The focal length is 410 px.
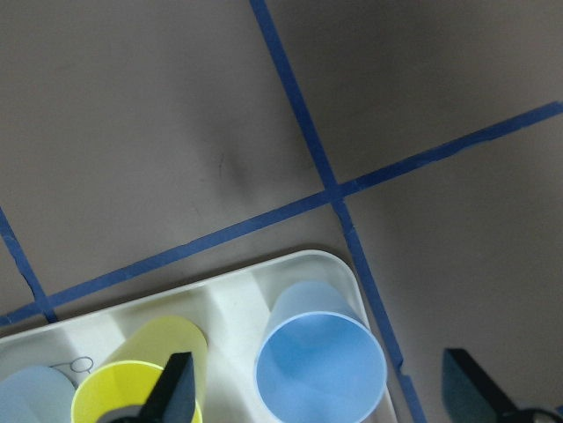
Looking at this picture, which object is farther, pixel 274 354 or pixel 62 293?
pixel 62 293

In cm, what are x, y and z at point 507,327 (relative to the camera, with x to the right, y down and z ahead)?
(17.6, 9.0, 32.1)

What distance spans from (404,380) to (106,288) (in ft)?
0.802

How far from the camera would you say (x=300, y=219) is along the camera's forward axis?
303 millimetres

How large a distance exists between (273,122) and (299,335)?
0.527ft

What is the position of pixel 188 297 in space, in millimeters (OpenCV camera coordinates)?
(-72, 64, 310)

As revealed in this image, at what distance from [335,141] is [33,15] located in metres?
0.223

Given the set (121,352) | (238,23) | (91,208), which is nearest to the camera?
(121,352)

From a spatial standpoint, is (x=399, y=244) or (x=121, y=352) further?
(x=399, y=244)

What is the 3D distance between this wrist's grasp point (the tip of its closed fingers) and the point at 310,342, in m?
0.159

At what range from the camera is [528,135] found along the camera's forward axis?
11.61 inches

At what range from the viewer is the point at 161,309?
1.018ft

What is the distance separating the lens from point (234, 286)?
309 millimetres

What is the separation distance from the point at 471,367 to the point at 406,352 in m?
0.208

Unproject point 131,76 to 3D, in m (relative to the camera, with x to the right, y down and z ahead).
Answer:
(-0.106, -0.095, 0.283)

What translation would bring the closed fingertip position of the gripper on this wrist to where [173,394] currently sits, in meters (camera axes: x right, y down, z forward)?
(-0.045, -0.004, -0.040)

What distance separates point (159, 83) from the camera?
0.284 meters

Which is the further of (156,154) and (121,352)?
(156,154)

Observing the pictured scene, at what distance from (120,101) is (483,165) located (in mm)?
264

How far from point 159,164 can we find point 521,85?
0.865 feet

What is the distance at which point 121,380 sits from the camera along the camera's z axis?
26.3 cm

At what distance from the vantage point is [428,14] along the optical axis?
0.279 m

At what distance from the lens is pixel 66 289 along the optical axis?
30.8 centimetres

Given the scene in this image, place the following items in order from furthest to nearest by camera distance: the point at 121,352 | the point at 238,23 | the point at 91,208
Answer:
the point at 91,208 > the point at 238,23 > the point at 121,352

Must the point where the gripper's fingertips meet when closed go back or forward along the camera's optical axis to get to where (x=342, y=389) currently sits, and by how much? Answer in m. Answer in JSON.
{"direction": "forward", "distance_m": 0.110}

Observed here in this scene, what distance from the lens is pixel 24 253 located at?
30.3 centimetres

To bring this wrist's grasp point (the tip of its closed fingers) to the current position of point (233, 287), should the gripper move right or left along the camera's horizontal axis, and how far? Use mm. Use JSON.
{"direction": "left", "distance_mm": 51}
